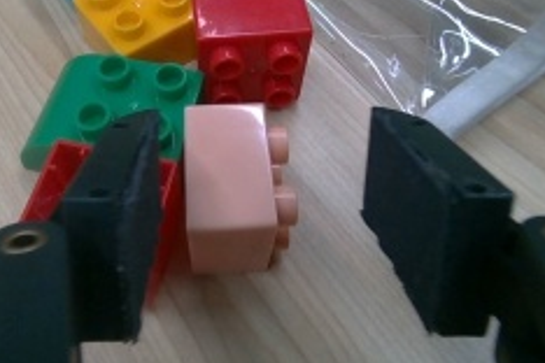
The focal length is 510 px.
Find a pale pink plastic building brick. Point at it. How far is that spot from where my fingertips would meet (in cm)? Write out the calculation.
Where the fingertips would meet: pixel (262, 141), depth ≈ 11.2 cm
Pale pink plastic building brick: pixel (231, 187), depth ≈ 11.1 cm
Ahead = object depth - fingertip depth = 11.1 - 11.2 = -0.1 cm
Right of the fingertips ≈ -0.7 cm
Down from the fingertips ≈ 1.0 cm
Straight-line distance = √(ahead² + right² + down²) = √((-0.1)² + (-0.7)² + 1.0²) = 1.2 cm
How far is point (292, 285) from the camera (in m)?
0.130
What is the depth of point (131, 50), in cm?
15.0
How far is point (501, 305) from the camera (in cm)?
7.1
